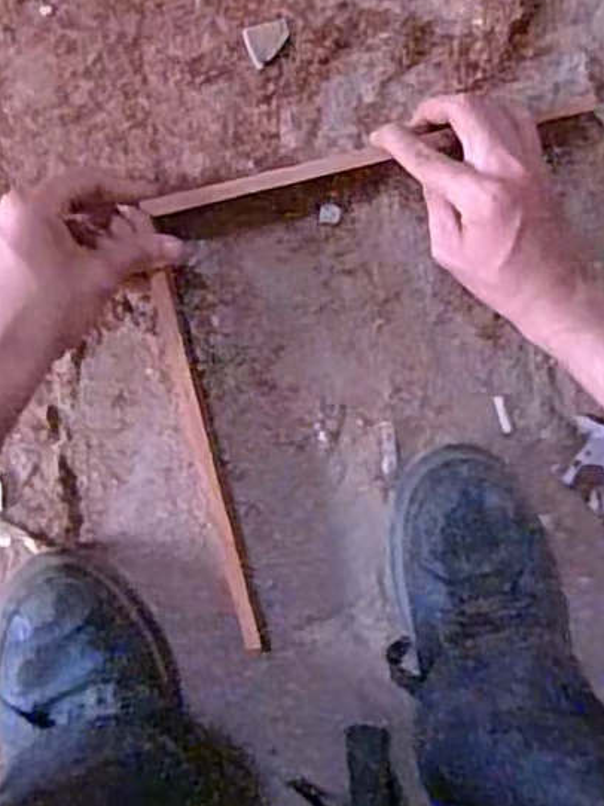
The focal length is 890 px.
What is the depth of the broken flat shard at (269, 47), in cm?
54.8
